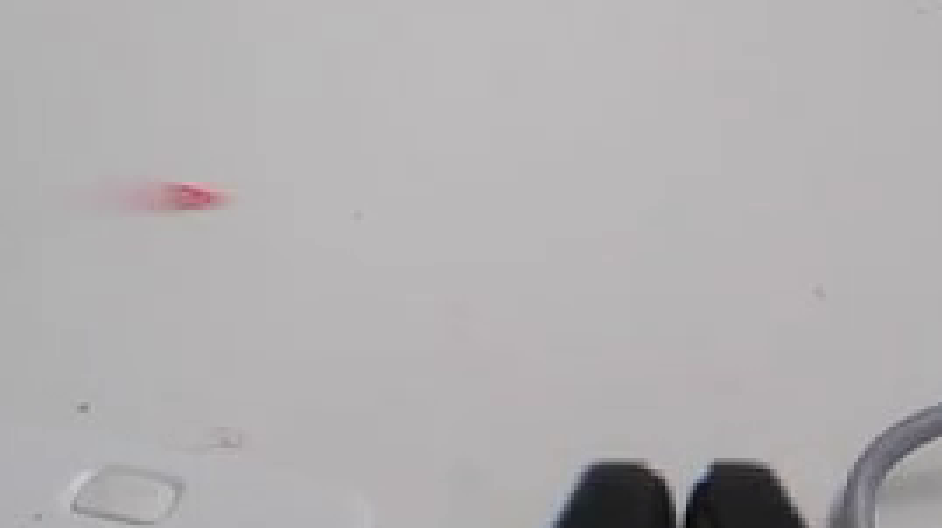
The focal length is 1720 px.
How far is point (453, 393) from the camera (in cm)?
40.6
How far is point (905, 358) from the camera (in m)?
0.426
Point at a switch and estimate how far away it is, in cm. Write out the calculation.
Position in the image: (124, 494)
Endpoints: (79, 487), (173, 503)
Size in the image = √((173 − 79)² + (503 − 487)²) = 95 px
Actual size ≈ 1.8 cm
Depth = focal length × actual size ÷ size in the image = 1720 × 1.8 ÷ 95 = 32.6 cm
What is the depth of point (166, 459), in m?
0.336
